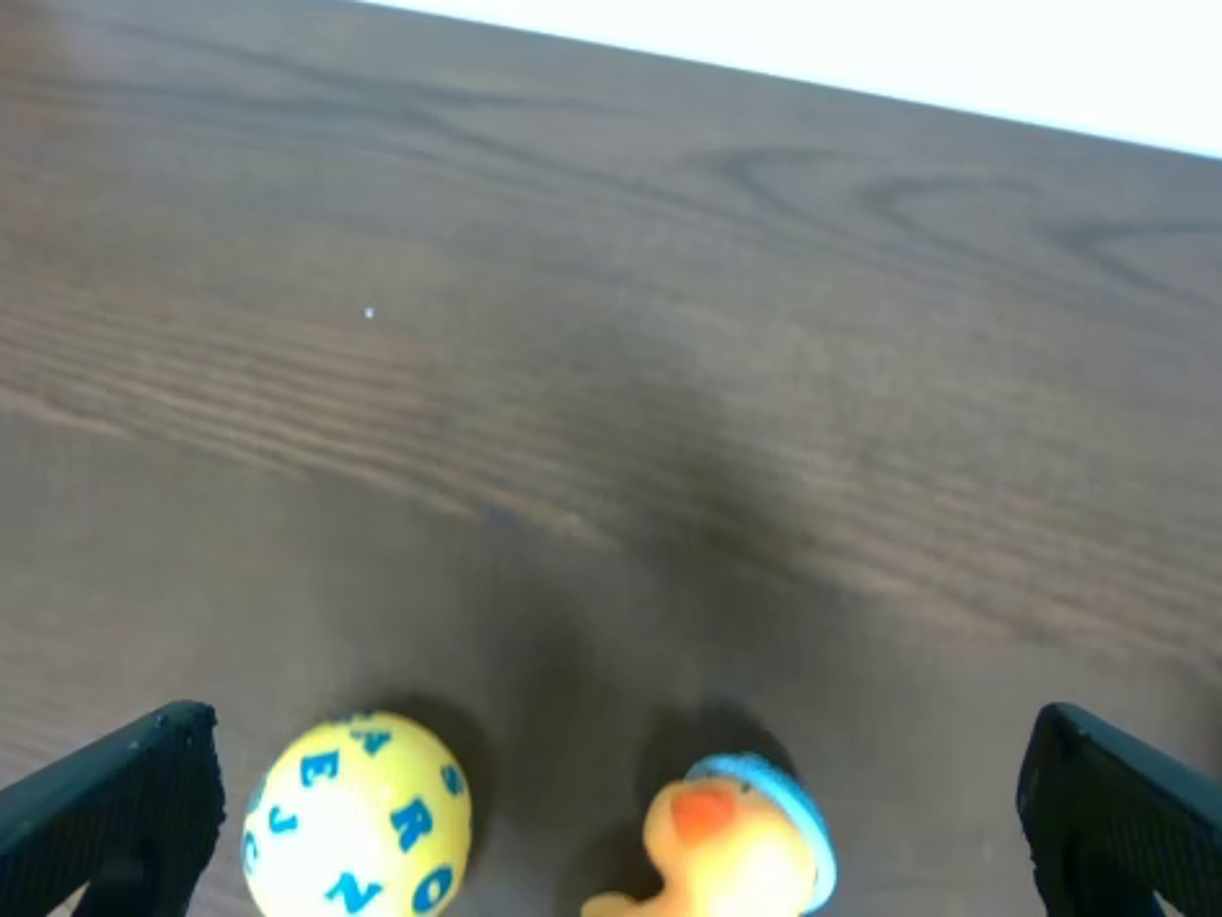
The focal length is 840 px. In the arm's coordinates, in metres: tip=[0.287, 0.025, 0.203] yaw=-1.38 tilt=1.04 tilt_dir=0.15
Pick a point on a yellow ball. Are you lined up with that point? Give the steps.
Yellow ball: pixel (358, 812)
Going straight down, the gripper lands: below the image
Error right in the image ~ -0.057 m
Error up in the image ~ 0.020 m
Image right, in the arm's axes = (cos(yaw), sin(yaw)) = (cos(-1.38), sin(-1.38)) = (0.190, -0.982)
Image up, in the arm's axes = (-sin(yaw), cos(yaw)) = (0.982, 0.190)
Move = error right * image right + error up * image up = -0.057 * (0.190, -0.982) + 0.020 * (0.982, 0.190) = (0.009, 0.060) m
New position = tip + move = (0.287, 0.025) + (0.009, 0.060) = (0.296, 0.085) m
Length of the move = sqrt(0.009**2 + 0.060**2) = 0.061 m
Lined up (within 0.02 m)? 0.061 >= 0.02, so no
